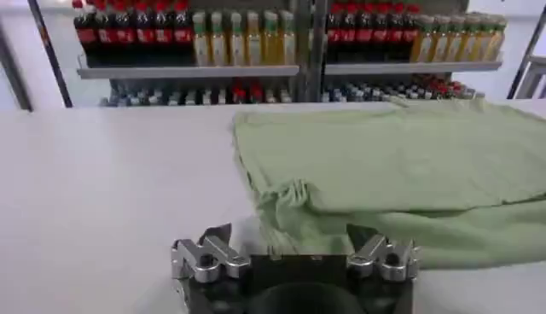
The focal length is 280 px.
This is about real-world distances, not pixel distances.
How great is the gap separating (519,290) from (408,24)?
1.300 m

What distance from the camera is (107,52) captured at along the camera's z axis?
111.2cm

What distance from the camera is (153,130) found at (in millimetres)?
436

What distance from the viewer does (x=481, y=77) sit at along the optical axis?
2.087 meters

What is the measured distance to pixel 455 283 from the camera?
0.668 feet

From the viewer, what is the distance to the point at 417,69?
50.85 inches

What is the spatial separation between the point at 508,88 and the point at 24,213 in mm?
2883

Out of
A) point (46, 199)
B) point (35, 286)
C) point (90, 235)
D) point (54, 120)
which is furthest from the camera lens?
point (54, 120)

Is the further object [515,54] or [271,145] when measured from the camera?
[515,54]

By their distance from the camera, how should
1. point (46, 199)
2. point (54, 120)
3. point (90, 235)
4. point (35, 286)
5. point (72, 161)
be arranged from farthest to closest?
point (54, 120) > point (72, 161) > point (46, 199) > point (90, 235) > point (35, 286)

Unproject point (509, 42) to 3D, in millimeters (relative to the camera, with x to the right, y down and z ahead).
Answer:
(1706, -856, 2023)

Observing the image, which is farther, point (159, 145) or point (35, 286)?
point (159, 145)

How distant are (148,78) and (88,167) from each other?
116.7 cm

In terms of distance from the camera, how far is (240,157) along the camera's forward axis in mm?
367

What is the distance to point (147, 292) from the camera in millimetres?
195

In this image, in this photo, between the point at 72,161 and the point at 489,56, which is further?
the point at 489,56

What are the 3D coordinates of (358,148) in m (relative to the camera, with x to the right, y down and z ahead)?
(0.118, -0.016, 0.393)

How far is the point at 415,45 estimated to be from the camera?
1.280 metres

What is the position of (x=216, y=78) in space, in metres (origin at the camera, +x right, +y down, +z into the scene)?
(-0.285, -0.405, 1.394)

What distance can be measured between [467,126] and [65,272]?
565mm

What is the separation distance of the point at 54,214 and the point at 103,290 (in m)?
0.119

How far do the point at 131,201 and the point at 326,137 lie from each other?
27.4cm

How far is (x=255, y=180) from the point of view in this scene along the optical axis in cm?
31.5
